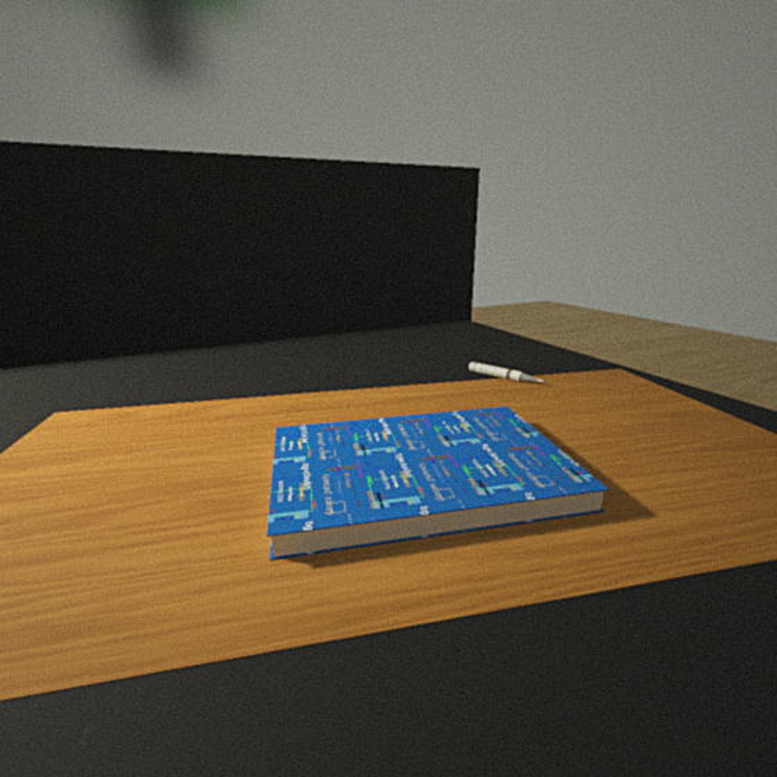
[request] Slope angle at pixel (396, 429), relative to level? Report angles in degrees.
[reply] 0 degrees
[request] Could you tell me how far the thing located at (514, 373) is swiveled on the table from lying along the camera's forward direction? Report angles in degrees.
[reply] 49 degrees
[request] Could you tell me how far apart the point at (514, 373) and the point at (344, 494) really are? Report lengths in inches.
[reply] 12.9 inches
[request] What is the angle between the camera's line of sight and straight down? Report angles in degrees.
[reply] 70 degrees
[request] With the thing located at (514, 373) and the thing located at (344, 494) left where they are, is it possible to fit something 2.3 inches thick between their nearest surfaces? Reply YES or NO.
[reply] YES
